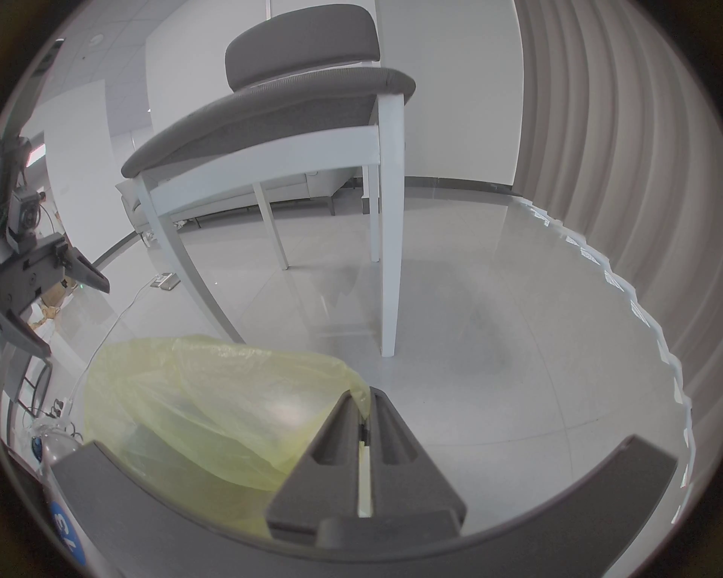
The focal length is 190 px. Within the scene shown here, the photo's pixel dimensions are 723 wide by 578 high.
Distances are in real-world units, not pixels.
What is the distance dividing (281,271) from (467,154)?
167.9 centimetres

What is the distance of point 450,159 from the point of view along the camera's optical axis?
134.5 centimetres

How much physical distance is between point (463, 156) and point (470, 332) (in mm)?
1600

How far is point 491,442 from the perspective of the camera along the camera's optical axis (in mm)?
239

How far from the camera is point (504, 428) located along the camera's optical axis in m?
0.251

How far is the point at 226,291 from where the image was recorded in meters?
0.618

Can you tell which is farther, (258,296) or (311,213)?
(311,213)

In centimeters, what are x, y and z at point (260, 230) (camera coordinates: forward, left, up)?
(104.1, 59.2, 34.7)

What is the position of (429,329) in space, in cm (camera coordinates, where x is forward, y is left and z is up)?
(44.1, -16.1, -9.3)

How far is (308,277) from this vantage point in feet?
2.081

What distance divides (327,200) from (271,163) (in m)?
0.935

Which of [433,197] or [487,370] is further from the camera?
[433,197]

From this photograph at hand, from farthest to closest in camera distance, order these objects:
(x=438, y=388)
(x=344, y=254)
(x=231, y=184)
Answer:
(x=344, y=254), (x=438, y=388), (x=231, y=184)

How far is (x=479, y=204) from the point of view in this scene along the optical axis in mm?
1167

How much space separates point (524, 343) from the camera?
0.373 m

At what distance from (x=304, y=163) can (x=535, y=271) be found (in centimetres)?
80.8

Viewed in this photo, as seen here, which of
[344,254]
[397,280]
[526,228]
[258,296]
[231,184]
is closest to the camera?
[231,184]

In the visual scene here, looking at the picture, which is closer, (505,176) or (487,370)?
(487,370)

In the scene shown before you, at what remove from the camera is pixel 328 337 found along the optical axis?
1.467 ft

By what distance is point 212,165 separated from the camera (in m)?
0.160

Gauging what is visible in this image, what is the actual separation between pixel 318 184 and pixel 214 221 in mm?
1122

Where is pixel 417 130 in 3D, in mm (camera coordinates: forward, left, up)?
(1248, -444, 1266)

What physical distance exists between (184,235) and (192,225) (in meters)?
0.301
